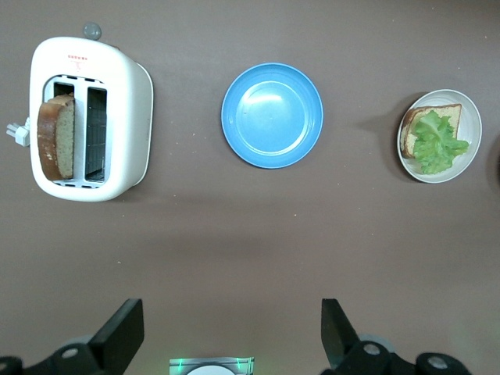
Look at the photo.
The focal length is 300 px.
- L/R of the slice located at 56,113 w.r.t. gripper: Left.
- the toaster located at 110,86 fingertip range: 366 millimetres.
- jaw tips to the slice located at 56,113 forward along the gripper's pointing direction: 207 millimetres.
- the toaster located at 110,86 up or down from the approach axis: Up.
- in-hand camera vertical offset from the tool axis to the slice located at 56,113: Up 137 millimetres.
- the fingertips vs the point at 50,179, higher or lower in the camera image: Lower.
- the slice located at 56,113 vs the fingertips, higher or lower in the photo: Higher.
